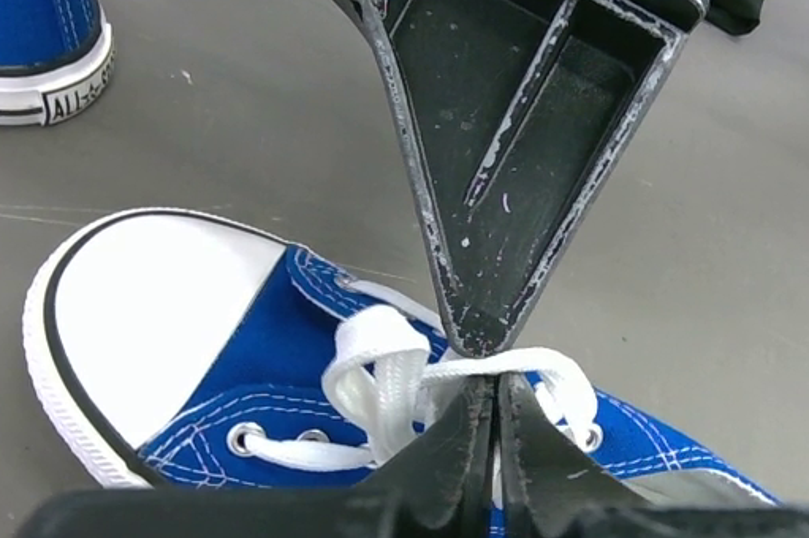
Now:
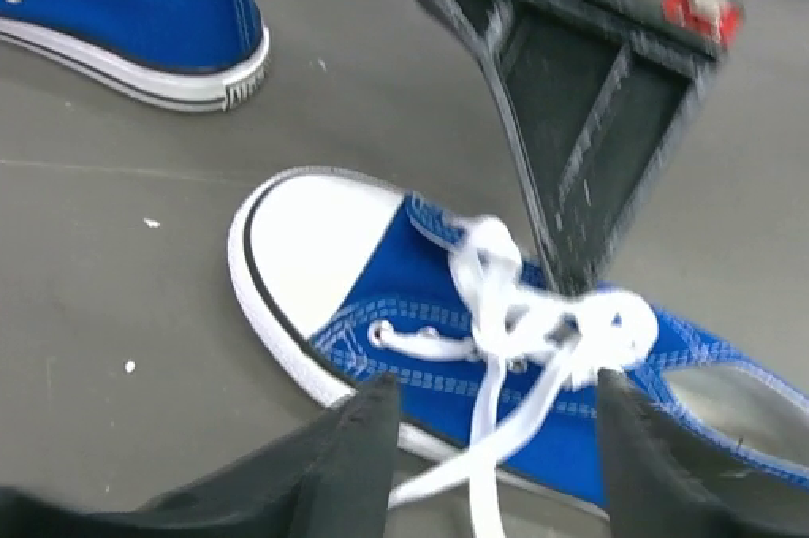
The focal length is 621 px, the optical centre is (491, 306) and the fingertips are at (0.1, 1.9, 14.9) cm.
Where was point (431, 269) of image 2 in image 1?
[320, 348]
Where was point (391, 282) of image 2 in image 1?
[263, 368]
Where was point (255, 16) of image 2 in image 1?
[88, 2]
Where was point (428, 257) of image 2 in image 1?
[316, 331]
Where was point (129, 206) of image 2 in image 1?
out of view
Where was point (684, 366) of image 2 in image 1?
[653, 471]
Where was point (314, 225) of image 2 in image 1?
[152, 287]
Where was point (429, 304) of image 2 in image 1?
[316, 397]
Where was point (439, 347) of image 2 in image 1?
[328, 454]
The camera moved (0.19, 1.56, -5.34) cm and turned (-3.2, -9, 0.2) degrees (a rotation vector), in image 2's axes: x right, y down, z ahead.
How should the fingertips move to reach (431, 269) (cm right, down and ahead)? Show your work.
Same point in image 1: (320, 348)
Lens distortion: small
Corrected for the turn = (320, 348) rotated by (3.2, 9, -0.2) degrees = (422, 313)
Shift in y = 313 - 269 = 44 px
Pixels from centre = 313 - 306 = 7 px
Depth = (focal length · move down - pixels from centre · move ahead) / shift = (621 · 1.56 - 7 · (-5.34)) / 44 = (968.76 - (-37.38)) / 44 = 1006.14 / 44 = 22.9 cm
Right of the camera = (x - centre x) · depth / focal length = (431 - 491) · 22.9 / 621 = -2.2 cm
Down from the camera = (y - centre y) · depth / focal length = (269 - 306) · 22.9 / 621 = -1.4 cm
Offset = (right, down, depth) - fingertips = (-2.2, -1.4, 22.9) - (0.1, 1.9, 14.9) = (-2.3, -3.3, 8.0) cm
If I closed now, would that point be between the fingertips? no
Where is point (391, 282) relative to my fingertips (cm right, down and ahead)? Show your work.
Same point in image 1: (263, 368)
Lens distortion: small
Corrected for the turn = (263, 368) rotated by (3.2, 9, -0.2) degrees = (369, 332)
Shift in y = 332 - 282 = 50 px
Pixels from centre = 332 - 306 = 26 px
Depth = (focal length · move down - pixels from centre · move ahead) / shift = (621 · 1.56 - 26 · (-5.34)) / 50 = (968.76 - (-138.84)) / 50 = 1107.6 / 50 = 22.2 cm
Right of the camera = (x - centre x) · depth / focal length = (391 - 491) · 22.2 / 621 = -3.6 cm
Down from the camera = (y - centre y) · depth / focal length = (282 - 306) · 22.2 / 621 = -0.9 cm
Offset = (right, down, depth) - fingertips = (-3.6, -0.9, 22.2) - (0.1, 1.9, 14.9) = (-3.7, -2.8, 7.3) cm
If I closed now, would that point be between the fingertips? no
